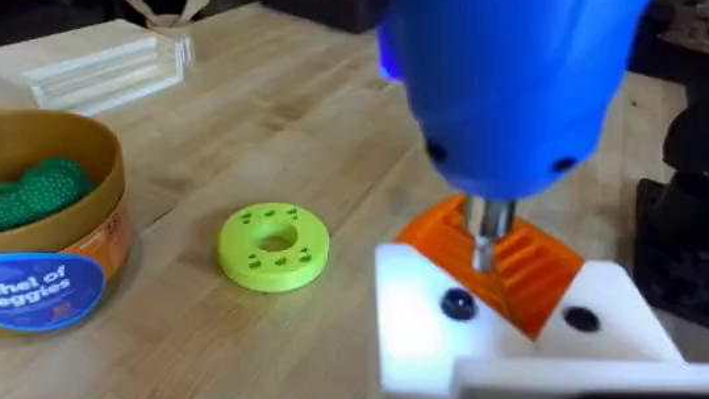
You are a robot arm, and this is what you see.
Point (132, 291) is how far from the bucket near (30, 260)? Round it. ~10 centimeters
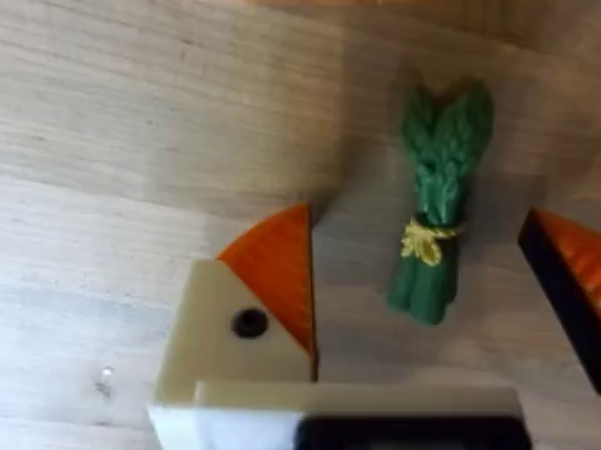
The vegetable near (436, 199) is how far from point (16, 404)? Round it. ~23 centimeters
